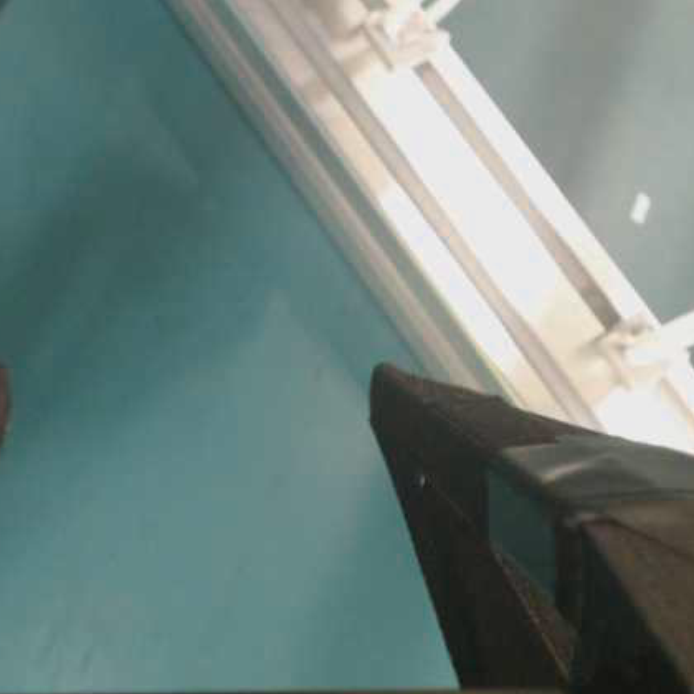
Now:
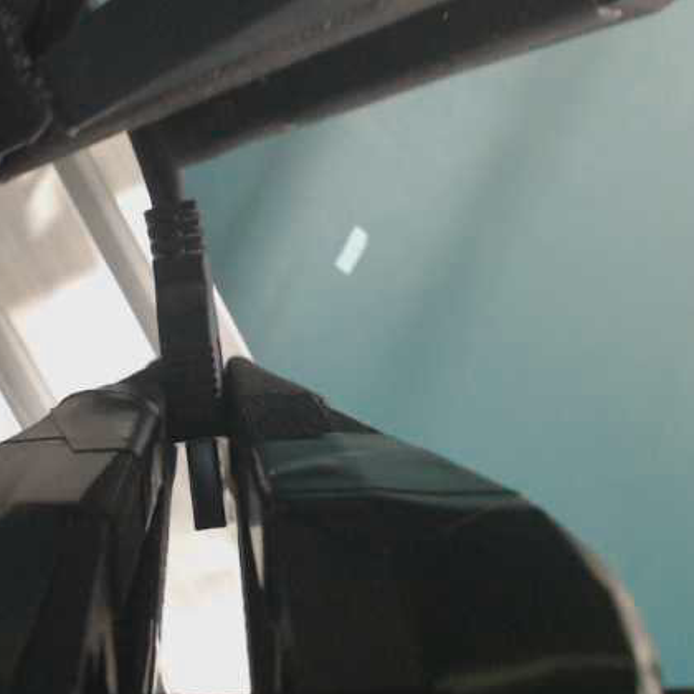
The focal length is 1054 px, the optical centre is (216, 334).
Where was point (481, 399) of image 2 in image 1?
out of view
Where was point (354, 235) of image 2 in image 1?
[640, 197]
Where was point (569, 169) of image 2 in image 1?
out of view
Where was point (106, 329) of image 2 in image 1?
[507, 225]
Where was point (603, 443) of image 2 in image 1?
out of view
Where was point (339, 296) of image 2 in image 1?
[638, 236]
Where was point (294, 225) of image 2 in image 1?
[598, 191]
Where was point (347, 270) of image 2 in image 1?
[640, 219]
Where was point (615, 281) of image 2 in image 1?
out of view
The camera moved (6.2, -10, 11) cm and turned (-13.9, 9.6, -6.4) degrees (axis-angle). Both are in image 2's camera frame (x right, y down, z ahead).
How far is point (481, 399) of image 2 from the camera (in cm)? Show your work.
Same point in image 1: out of view, so can't triangulate
Depth ≈ 27.2 cm
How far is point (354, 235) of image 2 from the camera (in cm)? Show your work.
Same point in image 1: (640, 197)
Lens distortion: small
With the camera's turn undone = (640, 197) rotated by (13.9, -9.6, 6.4) degrees = (490, -22)
Parallax in y = -22 − 235 = -257 px
Pixels from centre = -22 − 334 = -356 px
Depth = (focal length × move down − pixels from centre × move ahead) / parallax = (1054 × (-10) − (-356) × 11) / (-257) = (-10540 − (-3916)) / (-257) = -6624 / (-257) = 25.8 cm
